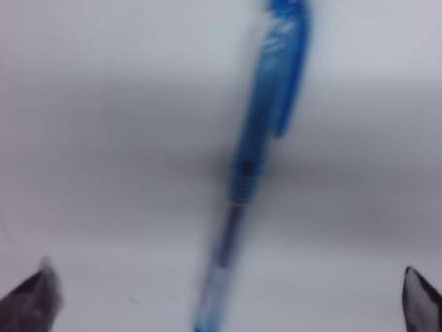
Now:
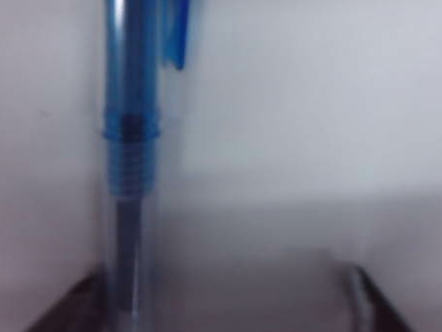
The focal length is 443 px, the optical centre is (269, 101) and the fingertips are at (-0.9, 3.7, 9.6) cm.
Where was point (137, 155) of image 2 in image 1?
[247, 182]
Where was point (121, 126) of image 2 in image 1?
[241, 165]
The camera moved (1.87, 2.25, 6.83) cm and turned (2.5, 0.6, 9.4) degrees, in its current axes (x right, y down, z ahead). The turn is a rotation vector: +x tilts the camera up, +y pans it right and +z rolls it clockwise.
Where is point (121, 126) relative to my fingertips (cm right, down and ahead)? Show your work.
Same point in image 1: (241, 165)
Lens distortion: small
With the camera's turn undone = (241, 165) rotated by (-2.5, -0.6, -9.4) degrees = (249, 189)
Parallax in x = 249 − 121 = 128 px
Pixels from centre = 249 − 269 = -20 px
Depth = (focal length × move right − pixels from centre × move ahead) / parallax = (443 × 1.87 − (-20) × 6.83) / 128 = (828.41 − (-136.6)) / 128 = 965.01 / 128 = 7.5 cm
Right of the camera = (x − centre x) × depth / focal length = (121 − 269) × 7.5 / 443 = -2.5 cm
Down from the camera = (y − centre y) × depth / focal length = (126 − 101) × 7.5 / 443 = 0.4 cm
Offset = (right, down, depth) − fingertips = (-2.5, 0.4, 7.5) − (-0.9, 3.7, 9.6) = (-1.6, -3.3, -2.1) cm
Between the fingers? no
